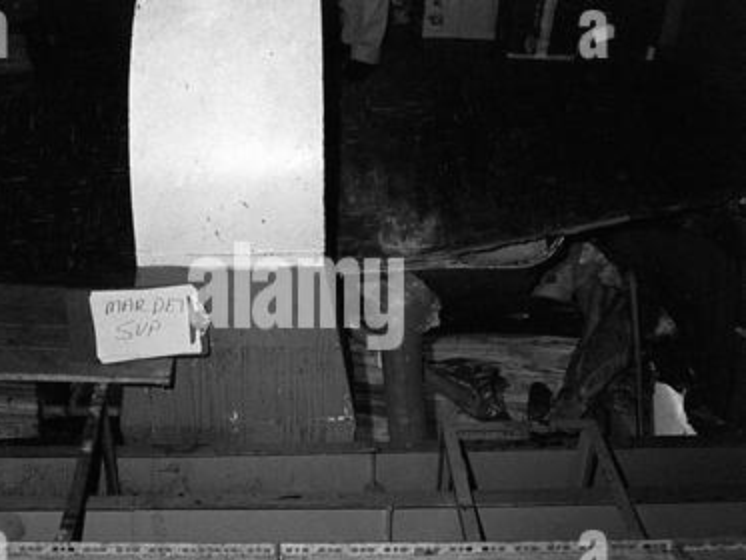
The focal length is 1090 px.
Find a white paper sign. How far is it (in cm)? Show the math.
Position in the image: (147, 323)
Opposite edges: (95, 327), (207, 319)
Span in the image = √((207 - 95)² + (327 - 319)²) = 112 px
Real span ≈ 27.0 cm
Depth = focal length · real span / span in the image = 1090 · 27.0 / 112 = 262.8 cm
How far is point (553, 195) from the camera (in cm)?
285.5
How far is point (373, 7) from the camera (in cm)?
342.1
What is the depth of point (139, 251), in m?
2.663
